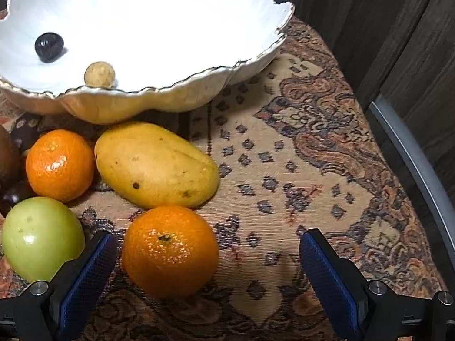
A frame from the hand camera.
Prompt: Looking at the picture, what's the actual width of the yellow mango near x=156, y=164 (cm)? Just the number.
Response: 4.7

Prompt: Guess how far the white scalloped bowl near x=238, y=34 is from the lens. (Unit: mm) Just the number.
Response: 233

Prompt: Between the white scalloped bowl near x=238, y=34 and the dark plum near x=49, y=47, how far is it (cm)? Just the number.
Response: 18.2

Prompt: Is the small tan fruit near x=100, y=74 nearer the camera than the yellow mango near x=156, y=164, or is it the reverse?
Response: yellow mango

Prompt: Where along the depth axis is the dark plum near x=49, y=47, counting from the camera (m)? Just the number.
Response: 0.206

